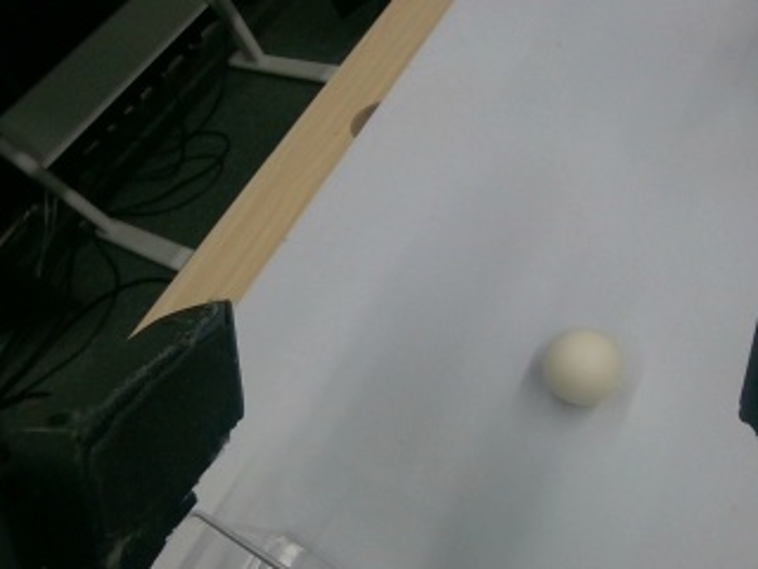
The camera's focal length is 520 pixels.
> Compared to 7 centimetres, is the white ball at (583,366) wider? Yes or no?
No
